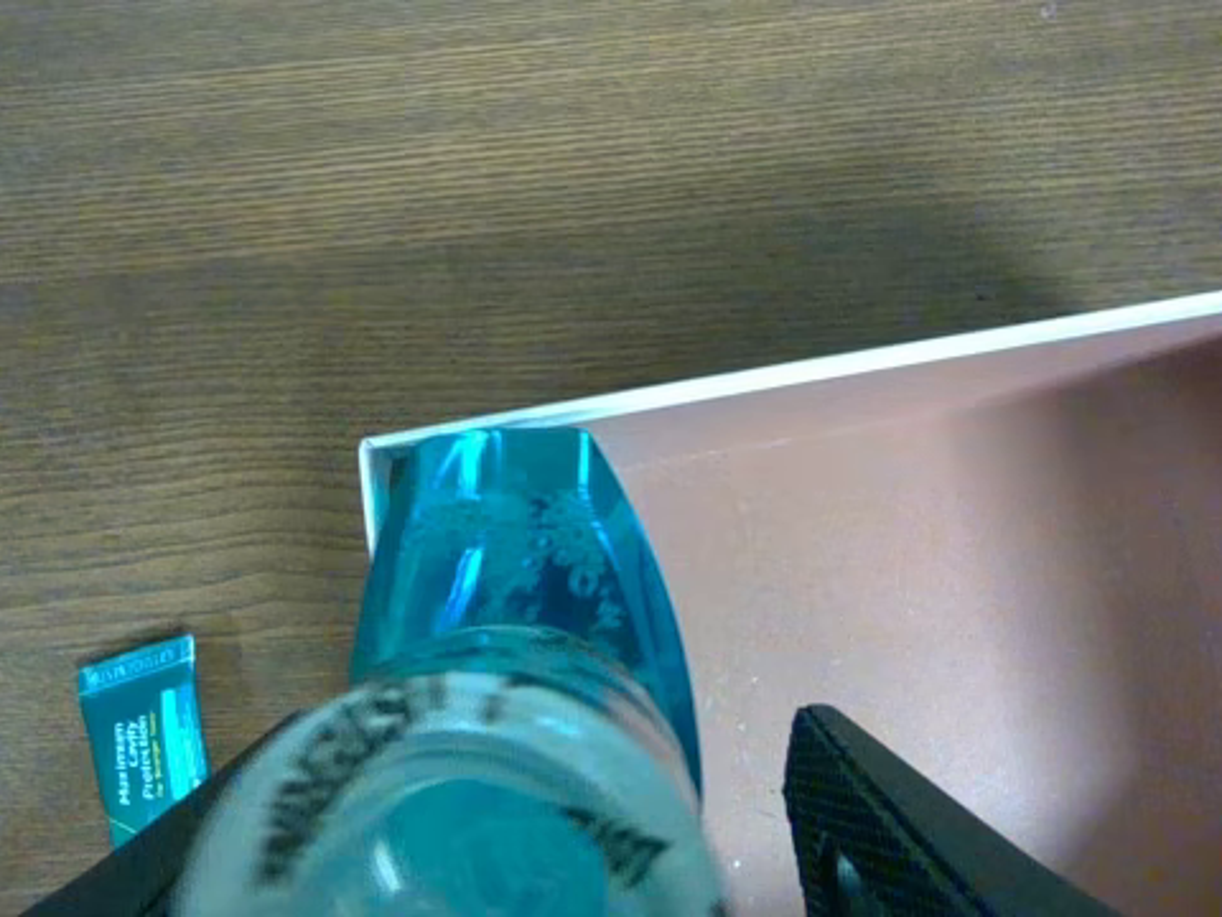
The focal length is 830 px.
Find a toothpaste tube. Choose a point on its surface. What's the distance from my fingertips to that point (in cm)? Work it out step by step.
Where the fingertips would meet: pixel (561, 752), depth ≈ 9.5 cm
Toothpaste tube: pixel (143, 729), depth ≈ 20.8 cm
Ahead = object depth - fingertip depth = 20.8 - 9.5 = 11.3 cm
Right of the fingertips ≈ -10.7 cm
Down from the fingertips ≈ 3.5 cm
Straight-line distance = √(ahead² + right² + down²) = √(11.3² + (-10.7)² + 3.5²) = 16.0 cm
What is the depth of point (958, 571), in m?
0.219
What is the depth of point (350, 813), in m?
0.053
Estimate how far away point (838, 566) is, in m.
0.220
